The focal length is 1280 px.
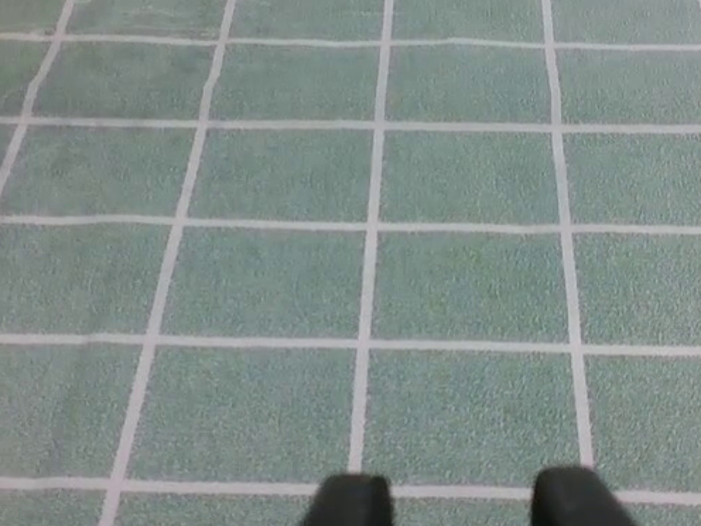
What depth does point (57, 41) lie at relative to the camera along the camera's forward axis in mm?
336

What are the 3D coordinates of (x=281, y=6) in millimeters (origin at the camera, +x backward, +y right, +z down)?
(-344, -19, -70)

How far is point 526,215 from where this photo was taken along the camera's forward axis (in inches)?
11.22

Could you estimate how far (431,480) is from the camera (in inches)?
9.31

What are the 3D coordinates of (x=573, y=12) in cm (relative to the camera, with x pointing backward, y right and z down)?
(-33.9, 5.9, -6.7)

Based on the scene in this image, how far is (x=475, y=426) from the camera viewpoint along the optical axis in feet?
0.803

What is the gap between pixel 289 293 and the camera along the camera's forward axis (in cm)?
27.0

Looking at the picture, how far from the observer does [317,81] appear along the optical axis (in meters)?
0.320

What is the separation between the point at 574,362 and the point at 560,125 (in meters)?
0.074

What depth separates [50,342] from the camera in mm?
263

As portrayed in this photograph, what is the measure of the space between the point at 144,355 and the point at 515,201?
9.0cm

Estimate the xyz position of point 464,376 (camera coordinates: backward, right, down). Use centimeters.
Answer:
(-25.3, 2.3, 2.3)

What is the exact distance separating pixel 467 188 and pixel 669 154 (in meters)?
0.049

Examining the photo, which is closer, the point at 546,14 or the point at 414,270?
the point at 414,270

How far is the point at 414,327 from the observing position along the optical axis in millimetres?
263

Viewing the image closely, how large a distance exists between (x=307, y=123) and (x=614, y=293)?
8.8 cm

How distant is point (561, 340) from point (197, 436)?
75 millimetres

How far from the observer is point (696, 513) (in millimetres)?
230

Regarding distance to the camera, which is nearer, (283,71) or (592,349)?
(592,349)

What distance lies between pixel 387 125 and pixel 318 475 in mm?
103
